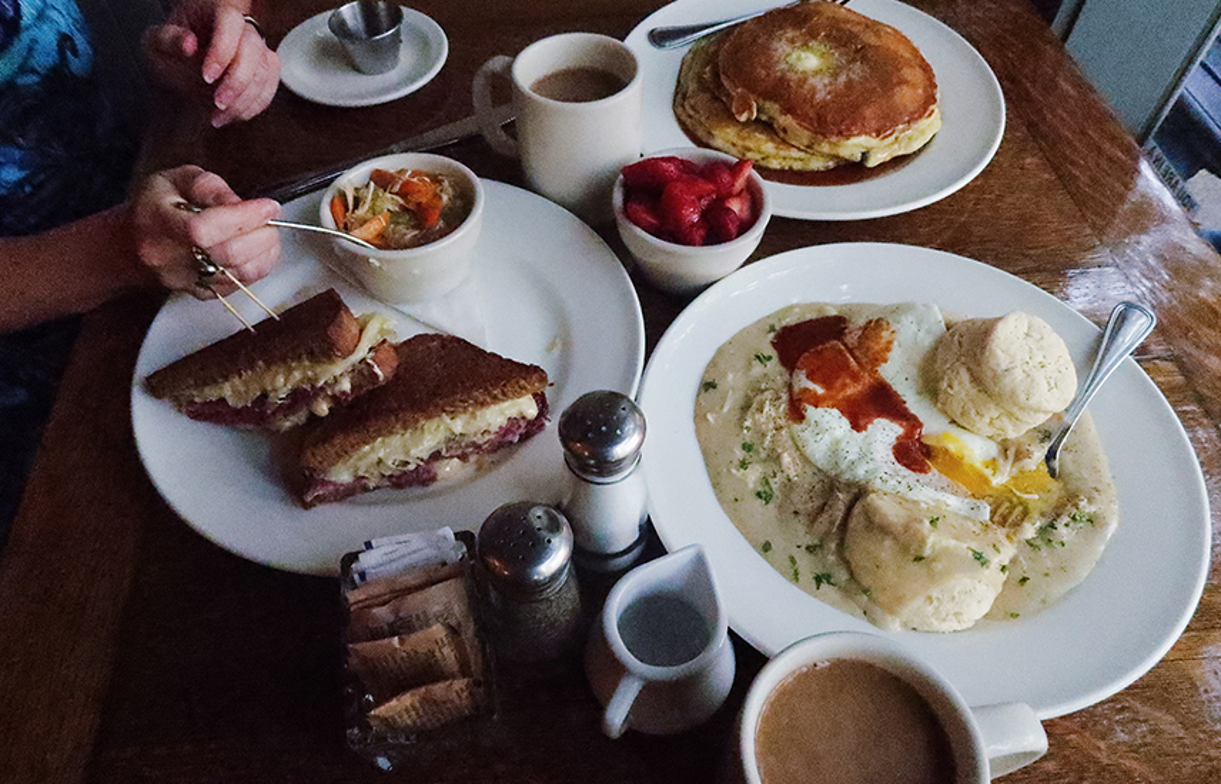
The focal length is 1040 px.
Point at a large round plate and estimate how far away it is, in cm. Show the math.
Position in the image: (987, 650)
Opposite edges: (658, 347), (1193, 607)
Size in pixels = √((1193 - 658)² + (607 - 347)²) = 595 px
Actual size ≈ 28.9 cm
Distance from the camera = focal length · actual size / size in pixels = 1040 · 28.9 / 595 = 50.5 cm
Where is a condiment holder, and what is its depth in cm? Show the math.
Position in the image: (414, 649)
Opposite edges: (411, 535), (420, 760)
Size in pixels = √((420 - 411)² + (760 - 535)²) = 225 px
Actual size ≈ 8.9 cm
Distance from the camera = focal length · actual size / size in pixels = 1040 · 8.9 / 225 = 41.1 cm
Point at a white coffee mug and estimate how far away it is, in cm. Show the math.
Position in the image: (571, 120)
Opposite edges: (547, 39), (598, 221)
Size in pixels = √((598 - 547)² + (221 - 39)²) = 189 px
Actual size ≈ 11.2 cm
Distance from the camera = focal length · actual size / size in pixels = 1040 · 11.2 / 189 = 61.6 cm
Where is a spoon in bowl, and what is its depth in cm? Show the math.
Position in the image: (293, 225)
Opposite edges: (174, 203), (377, 247)
Size in pixels = √((377 - 174)² + (247 - 203)²) = 208 px
Actual size ≈ 11.2 cm
Distance from the camera = focal length · actual size / size in pixels = 1040 · 11.2 / 208 = 56.0 cm
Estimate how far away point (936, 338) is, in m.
0.58
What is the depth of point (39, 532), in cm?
50.1
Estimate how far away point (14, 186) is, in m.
0.67
